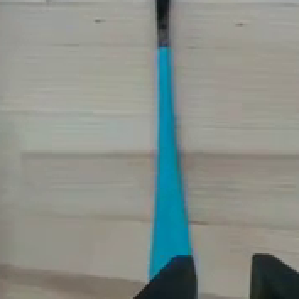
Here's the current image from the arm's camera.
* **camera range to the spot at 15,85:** 24.1 cm
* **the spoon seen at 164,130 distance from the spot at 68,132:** 4.2 cm
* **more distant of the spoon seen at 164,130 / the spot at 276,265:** the spoon seen at 164,130
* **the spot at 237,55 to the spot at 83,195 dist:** 8.9 cm
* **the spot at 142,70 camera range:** 23.4 cm
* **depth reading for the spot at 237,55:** 22.8 cm
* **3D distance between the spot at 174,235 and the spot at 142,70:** 7.2 cm
